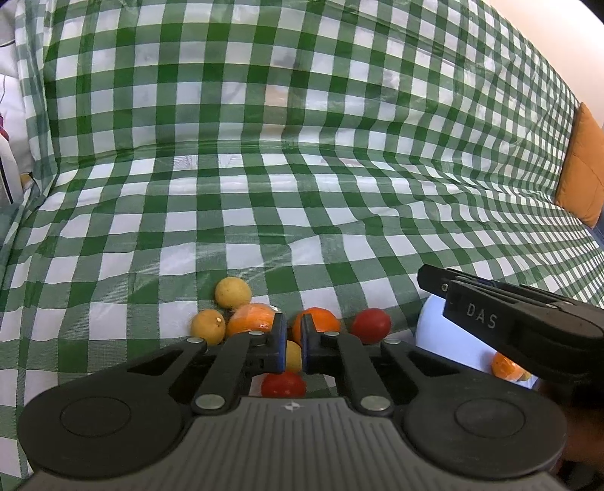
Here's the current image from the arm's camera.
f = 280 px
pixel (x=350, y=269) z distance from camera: 0.274m
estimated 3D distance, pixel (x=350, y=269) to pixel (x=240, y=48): 0.308m
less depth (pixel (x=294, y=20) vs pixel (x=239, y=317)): pixel (x=239, y=317)
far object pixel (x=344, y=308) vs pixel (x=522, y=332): pixel (x=344, y=308)
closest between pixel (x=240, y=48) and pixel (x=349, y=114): pixel (x=240, y=48)
